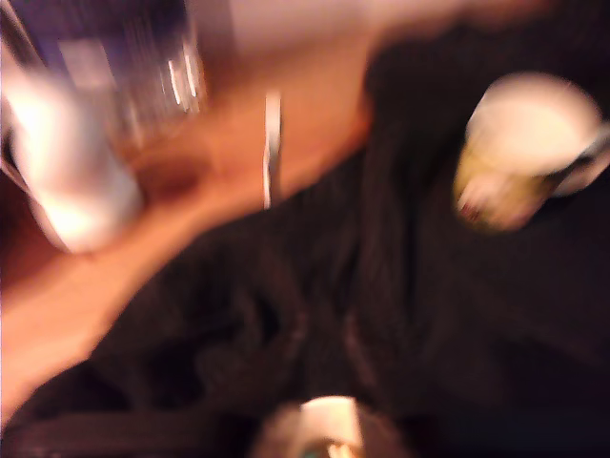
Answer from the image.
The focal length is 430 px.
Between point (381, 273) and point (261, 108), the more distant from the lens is point (261, 108).
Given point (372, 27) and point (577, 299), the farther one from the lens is point (372, 27).
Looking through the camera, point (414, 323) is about 329 millimetres away.
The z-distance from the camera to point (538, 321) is 326 millimetres.
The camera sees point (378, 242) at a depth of 376 millimetres.
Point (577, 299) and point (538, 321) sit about 40 millimetres from each other.
